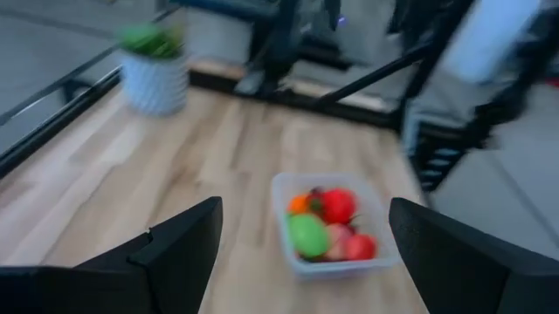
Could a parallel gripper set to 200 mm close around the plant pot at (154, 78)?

yes

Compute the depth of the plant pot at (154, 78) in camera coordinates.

I'd say 55.7 cm.

